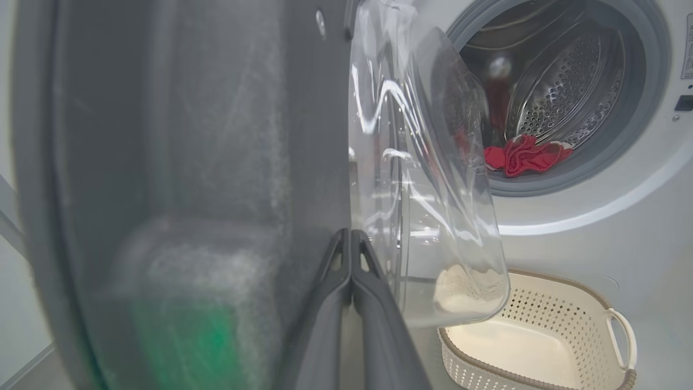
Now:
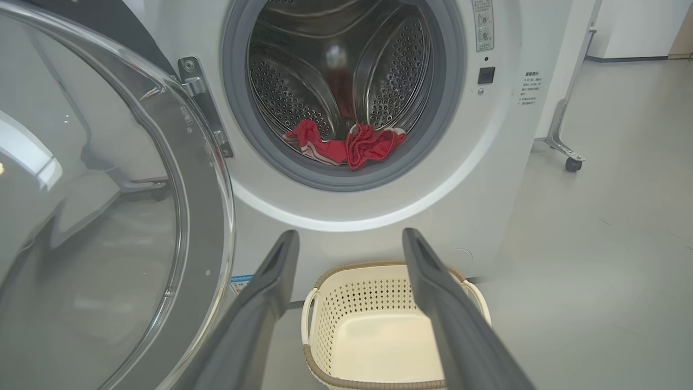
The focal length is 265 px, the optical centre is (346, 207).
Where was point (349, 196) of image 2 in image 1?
[500, 200]
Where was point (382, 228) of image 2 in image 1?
[525, 238]
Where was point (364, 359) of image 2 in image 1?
[481, 356]
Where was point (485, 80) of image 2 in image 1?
[684, 108]
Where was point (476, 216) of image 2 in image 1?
[637, 246]
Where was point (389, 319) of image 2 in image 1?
[509, 328]
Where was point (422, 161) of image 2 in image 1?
[589, 178]
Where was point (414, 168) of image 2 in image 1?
[579, 183]
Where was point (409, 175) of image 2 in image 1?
[571, 190]
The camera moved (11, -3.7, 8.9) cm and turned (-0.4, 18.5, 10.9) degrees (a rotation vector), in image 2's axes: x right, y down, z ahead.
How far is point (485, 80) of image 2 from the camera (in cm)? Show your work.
In image 1: (684, 108)
Lens distortion: too large to triangulate
Depth by eye: about 37.0 cm
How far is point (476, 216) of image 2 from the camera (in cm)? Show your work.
In image 1: (637, 246)
Lens distortion: too large to triangulate
Depth by eye: about 51.1 cm
